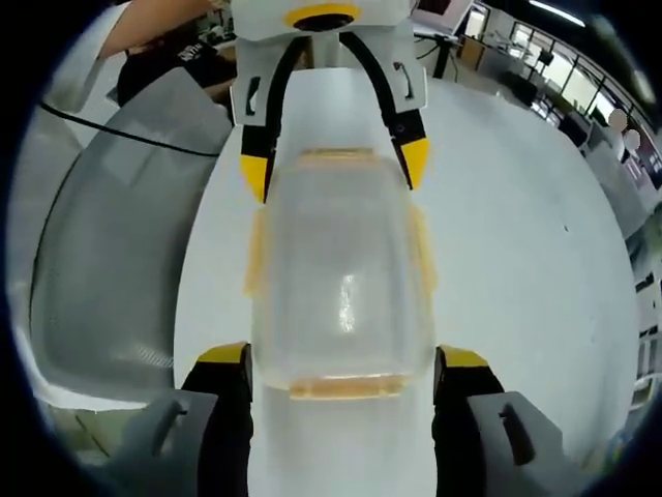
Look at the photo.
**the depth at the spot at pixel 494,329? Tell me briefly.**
Around 7.1 inches.

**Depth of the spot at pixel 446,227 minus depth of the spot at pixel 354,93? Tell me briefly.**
Approximately -5.1 inches.

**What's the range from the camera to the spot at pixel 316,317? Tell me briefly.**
Somewhere near 4.5 inches.

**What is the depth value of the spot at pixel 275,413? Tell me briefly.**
6.1 inches from the camera.

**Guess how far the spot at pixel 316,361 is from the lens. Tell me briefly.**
Approximately 4.1 inches.

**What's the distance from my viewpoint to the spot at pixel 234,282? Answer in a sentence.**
Its depth is about 8.1 inches.

